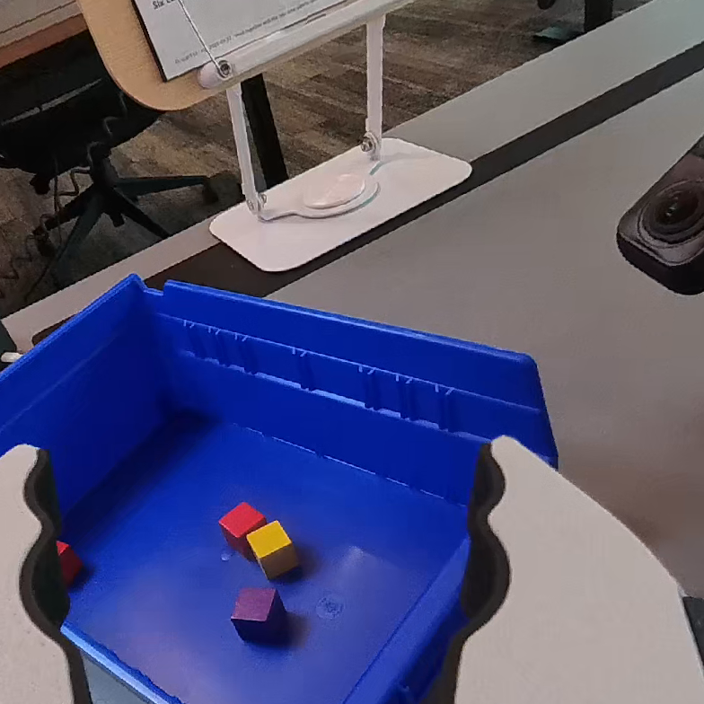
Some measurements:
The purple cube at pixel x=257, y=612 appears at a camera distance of 33.8 centimetres.
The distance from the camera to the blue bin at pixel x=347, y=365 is 40.0 centimetres.
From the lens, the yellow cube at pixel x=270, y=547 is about 37.1 centimetres away.
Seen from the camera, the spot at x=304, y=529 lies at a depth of 40.7 centimetres.
